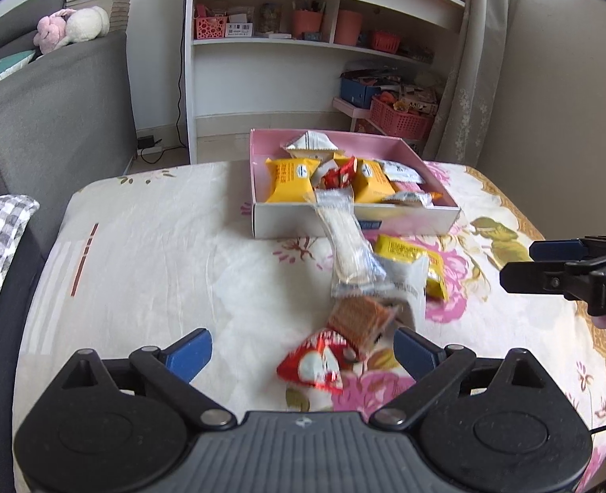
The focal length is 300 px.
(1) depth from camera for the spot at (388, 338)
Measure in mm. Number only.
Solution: 248
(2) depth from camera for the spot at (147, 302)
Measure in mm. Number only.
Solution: 243
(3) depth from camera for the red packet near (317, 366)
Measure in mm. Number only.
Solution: 191
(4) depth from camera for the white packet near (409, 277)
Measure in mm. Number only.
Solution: 238
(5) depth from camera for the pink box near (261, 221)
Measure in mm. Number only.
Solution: 302
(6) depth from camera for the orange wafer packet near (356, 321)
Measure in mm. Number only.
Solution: 220
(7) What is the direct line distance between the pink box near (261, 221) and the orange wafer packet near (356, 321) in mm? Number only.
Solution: 143
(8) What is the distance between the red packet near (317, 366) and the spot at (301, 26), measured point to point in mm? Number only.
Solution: 1118
